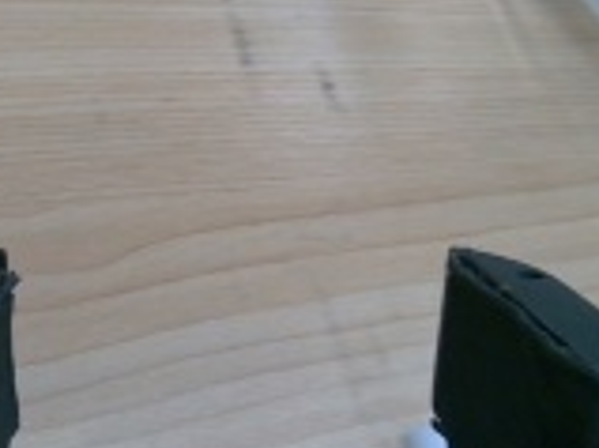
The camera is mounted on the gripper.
Prompt: Tell me the distance from the viewpoint to pixel (325, 254). Use a full sentence.
Response: The scene depth at pixel (325, 254) is 19.5 centimeters.

Prompt: closer one? pixel (156, 175) / pixel (28, 348)
Use a full sentence.
Response: Between pixel (156, 175) and pixel (28, 348), the lens is nearest to pixel (28, 348).

Prompt: How far into the scene is pixel (307, 224), counting from the camera? Use a full sentence.
Response: The range from the camera to pixel (307, 224) is 19.9 centimeters.

Prompt: camera to pixel (58, 65) distance pls
Use a full sentence.
Response: Along the camera's viewing axis, pixel (58, 65) is 20.9 centimeters out.

